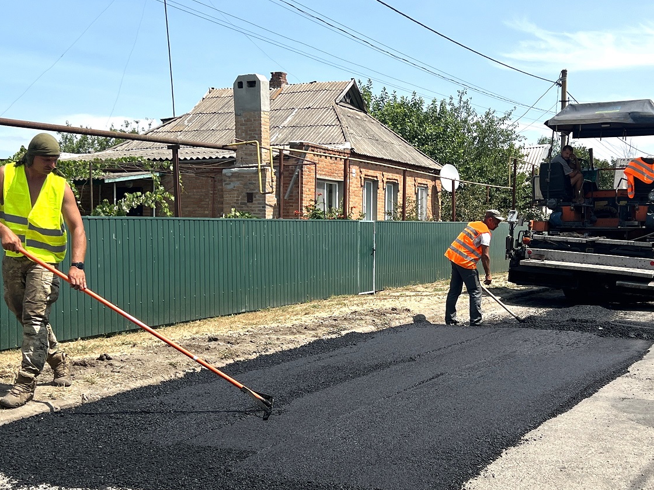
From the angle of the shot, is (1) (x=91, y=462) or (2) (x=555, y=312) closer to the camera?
(1) (x=91, y=462)

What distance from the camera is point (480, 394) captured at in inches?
257

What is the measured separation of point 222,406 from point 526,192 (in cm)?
2276

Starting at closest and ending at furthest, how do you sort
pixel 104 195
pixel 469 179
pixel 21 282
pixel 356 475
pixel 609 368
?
pixel 356 475
pixel 21 282
pixel 609 368
pixel 104 195
pixel 469 179

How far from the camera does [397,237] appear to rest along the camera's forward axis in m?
17.0

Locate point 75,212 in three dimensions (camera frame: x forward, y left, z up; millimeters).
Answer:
(6536, 2013, 254)

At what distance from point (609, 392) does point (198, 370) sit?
378 centimetres

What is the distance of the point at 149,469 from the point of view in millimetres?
4606

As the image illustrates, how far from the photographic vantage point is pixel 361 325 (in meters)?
11.0

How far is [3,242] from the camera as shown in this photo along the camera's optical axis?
19.3ft

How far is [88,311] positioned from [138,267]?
1024 millimetres

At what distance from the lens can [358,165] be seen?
72.4 feet

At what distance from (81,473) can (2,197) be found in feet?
8.41

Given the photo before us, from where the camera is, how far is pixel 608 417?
5.92 meters

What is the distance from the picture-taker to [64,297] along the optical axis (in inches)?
359

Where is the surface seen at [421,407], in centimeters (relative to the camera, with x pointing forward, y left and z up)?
(605, -73, -125)

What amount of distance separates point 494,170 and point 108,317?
24333 millimetres

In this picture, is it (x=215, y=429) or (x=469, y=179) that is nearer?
(x=215, y=429)

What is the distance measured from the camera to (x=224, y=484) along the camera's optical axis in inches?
171

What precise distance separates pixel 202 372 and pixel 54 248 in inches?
72.0

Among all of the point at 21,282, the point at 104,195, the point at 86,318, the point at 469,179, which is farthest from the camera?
the point at 469,179

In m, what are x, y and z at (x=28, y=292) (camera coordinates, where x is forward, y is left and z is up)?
(6.26, 2.29, -0.37)

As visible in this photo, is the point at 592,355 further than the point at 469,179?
No
